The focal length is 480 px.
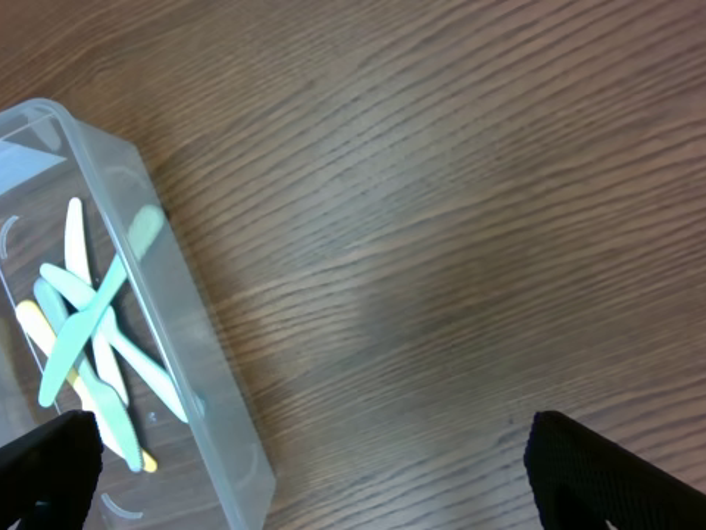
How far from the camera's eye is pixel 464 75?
329 millimetres

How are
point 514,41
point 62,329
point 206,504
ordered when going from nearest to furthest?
point 514,41, point 62,329, point 206,504

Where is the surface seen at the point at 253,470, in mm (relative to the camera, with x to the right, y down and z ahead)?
(-70, 144, 329)

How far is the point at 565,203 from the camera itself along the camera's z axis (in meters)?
0.331

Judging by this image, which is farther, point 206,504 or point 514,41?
point 206,504

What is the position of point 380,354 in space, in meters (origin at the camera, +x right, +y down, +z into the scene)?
(0.019, 0.065, 0.352)

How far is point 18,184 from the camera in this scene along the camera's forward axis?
34.3 centimetres

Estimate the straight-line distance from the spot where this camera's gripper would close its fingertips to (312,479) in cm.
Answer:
30.2

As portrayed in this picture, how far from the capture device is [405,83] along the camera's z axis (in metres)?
0.333

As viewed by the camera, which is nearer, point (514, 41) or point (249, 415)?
point (514, 41)

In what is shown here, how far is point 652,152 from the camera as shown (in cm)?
32.3

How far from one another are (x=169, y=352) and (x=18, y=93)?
0.883ft

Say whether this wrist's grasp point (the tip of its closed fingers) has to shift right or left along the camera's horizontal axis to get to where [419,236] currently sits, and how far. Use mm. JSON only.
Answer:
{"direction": "right", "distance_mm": 55}

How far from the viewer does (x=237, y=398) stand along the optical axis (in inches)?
13.84

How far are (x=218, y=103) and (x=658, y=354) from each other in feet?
1.148

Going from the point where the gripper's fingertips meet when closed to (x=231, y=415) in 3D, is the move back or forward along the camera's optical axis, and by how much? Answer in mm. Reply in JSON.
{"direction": "forward", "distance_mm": 232}

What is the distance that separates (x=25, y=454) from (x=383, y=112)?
0.308 meters

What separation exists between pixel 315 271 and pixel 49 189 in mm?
226

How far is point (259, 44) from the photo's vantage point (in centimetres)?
33.9

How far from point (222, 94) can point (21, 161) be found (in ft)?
0.491

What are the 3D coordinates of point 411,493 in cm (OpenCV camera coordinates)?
(4.2, 17.0, 36.0)

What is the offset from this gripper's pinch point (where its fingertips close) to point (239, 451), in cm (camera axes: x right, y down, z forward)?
(-6.7, 9.0, 21.8)

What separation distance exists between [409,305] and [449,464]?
120mm

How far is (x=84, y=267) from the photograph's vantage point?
0.356 metres

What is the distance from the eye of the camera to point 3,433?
14.49 inches

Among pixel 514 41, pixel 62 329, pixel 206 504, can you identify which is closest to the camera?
pixel 514 41
